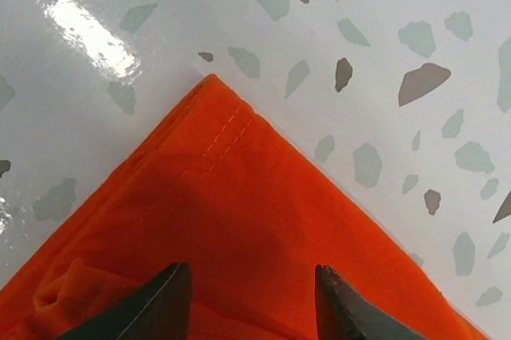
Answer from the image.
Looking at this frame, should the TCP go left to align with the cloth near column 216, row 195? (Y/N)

Y

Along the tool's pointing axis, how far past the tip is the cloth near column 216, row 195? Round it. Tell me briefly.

That'd be 3 centimetres.

